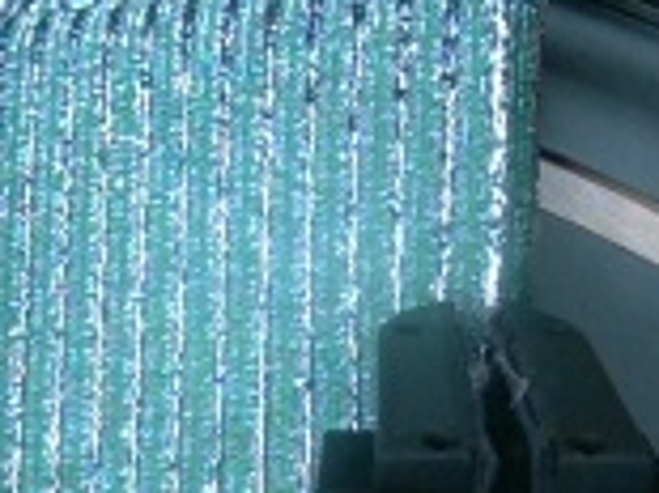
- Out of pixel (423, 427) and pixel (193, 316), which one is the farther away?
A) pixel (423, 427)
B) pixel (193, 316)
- B)
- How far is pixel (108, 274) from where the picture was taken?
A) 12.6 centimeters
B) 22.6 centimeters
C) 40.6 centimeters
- A)
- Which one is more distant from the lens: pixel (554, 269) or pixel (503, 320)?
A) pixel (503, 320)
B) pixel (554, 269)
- B)
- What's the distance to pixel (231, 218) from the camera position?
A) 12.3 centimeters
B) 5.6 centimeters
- A)
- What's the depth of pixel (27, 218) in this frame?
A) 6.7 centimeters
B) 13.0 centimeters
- B)
